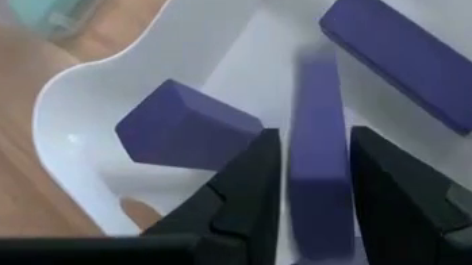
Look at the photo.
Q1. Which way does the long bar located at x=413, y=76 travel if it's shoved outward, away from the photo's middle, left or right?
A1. right

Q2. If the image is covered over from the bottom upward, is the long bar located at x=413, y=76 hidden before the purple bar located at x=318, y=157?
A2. no

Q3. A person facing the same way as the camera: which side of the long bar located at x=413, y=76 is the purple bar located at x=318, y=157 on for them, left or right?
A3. left

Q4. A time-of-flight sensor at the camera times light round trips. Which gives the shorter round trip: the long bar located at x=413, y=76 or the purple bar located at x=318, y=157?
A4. the purple bar

